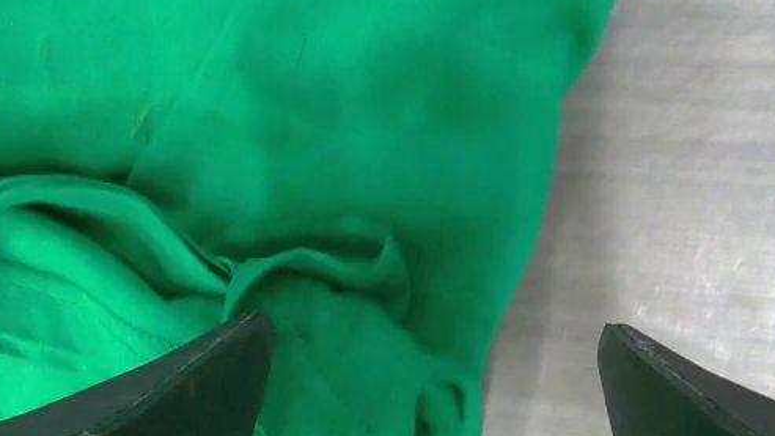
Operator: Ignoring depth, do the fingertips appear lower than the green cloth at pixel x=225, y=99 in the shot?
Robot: yes
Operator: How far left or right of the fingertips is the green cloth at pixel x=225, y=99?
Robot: left 52 mm
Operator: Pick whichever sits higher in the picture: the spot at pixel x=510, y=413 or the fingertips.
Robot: the fingertips
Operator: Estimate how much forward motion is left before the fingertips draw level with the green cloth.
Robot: 48 mm
